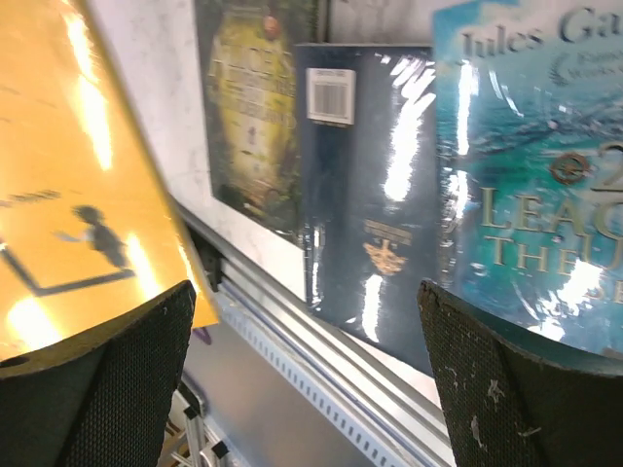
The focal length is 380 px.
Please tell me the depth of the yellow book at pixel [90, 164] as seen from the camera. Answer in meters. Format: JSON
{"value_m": 0.248}
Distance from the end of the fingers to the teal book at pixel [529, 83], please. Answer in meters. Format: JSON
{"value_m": 0.121}
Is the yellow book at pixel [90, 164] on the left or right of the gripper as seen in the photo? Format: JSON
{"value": "left"}
